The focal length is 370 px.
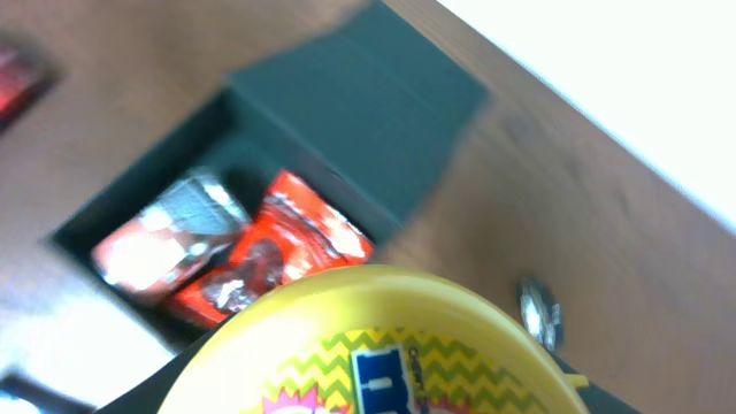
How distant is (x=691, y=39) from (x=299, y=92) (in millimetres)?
397

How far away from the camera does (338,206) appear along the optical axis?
351 mm

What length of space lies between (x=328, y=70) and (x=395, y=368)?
352 mm

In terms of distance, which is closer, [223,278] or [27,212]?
[223,278]

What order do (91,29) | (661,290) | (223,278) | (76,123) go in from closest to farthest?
(223,278) < (76,123) < (91,29) < (661,290)

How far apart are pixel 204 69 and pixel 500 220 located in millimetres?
366

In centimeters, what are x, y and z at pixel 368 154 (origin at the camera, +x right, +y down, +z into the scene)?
(0.4, -4.5, 33.2)

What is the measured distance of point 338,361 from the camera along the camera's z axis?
0.057 metres

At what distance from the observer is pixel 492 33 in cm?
48.8

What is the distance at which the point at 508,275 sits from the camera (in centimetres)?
41.4

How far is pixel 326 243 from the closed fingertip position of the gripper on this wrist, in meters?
0.246

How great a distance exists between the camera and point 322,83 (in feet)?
1.164

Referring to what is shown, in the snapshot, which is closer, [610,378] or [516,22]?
[610,378]

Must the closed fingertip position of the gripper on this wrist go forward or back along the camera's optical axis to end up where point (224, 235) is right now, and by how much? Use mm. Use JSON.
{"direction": "forward", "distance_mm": 207}

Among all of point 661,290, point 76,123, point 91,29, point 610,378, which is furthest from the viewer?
point 661,290

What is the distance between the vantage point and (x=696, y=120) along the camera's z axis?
0.431 metres

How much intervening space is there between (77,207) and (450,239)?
366 mm

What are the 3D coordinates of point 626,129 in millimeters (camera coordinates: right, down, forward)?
(345, -100, 488)

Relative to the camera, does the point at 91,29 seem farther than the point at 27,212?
Yes

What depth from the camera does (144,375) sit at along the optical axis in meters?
0.320

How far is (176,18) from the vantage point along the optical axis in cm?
40.0

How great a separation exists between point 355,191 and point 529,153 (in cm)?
25.8

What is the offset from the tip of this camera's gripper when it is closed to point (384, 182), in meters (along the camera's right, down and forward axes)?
(0.018, -0.055, 0.231)

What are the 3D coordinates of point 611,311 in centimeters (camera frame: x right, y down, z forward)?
(28.7, 12.3, 43.1)

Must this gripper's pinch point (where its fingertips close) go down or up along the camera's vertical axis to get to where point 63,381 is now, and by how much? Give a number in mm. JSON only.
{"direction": "down", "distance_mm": 112}

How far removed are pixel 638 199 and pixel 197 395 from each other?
0.566 m

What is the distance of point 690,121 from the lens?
0.435m
